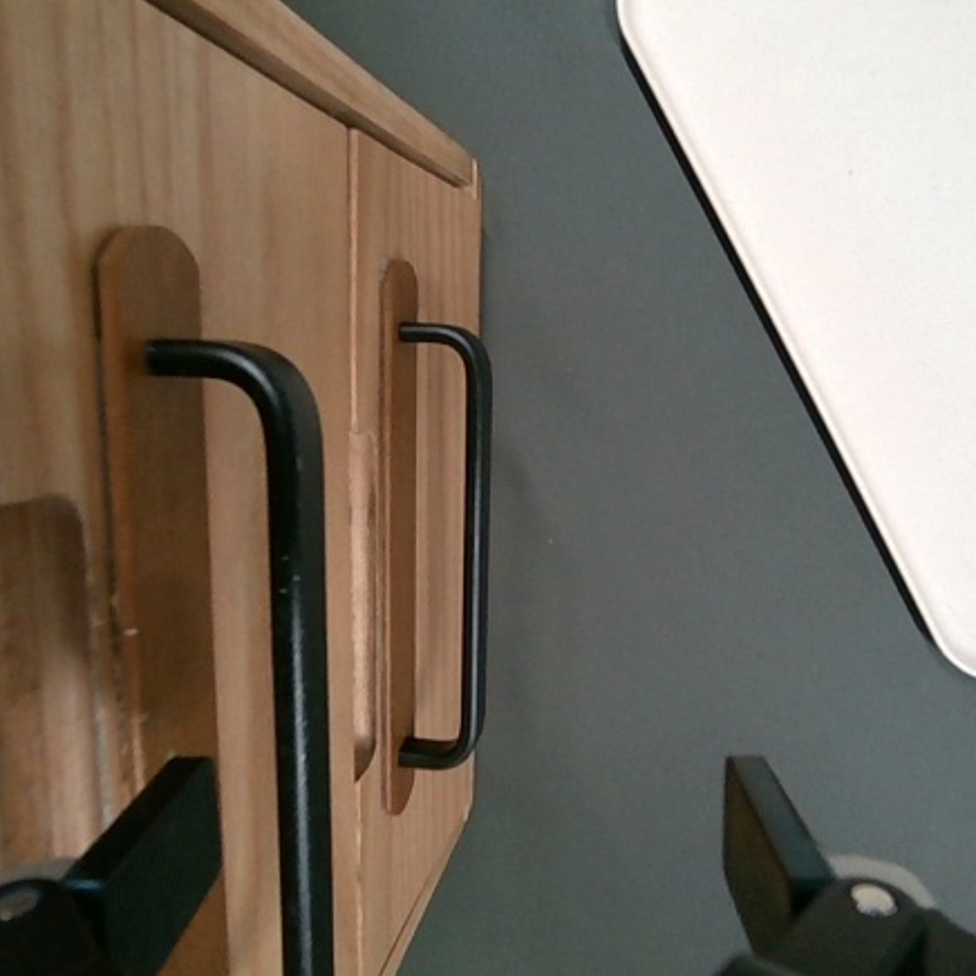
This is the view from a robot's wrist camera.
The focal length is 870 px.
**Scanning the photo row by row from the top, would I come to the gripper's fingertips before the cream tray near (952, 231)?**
No

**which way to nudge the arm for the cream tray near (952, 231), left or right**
Right

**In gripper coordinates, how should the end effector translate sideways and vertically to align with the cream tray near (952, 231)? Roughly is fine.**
Right by 20 centimetres; up by 13 centimetres

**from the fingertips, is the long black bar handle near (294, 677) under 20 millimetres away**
No

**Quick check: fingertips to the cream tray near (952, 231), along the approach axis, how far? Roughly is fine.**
25 centimetres

